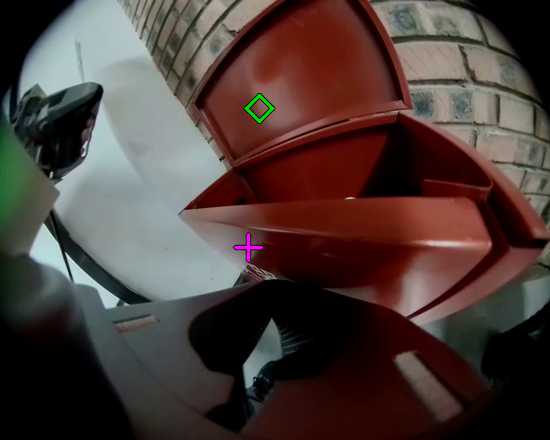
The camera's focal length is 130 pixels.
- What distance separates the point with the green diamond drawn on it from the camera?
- Around 19.6cm.
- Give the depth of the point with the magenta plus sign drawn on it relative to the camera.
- It's roughly 10.4cm from the lens.
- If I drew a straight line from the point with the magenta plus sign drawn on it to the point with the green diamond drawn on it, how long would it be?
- ~24.4cm
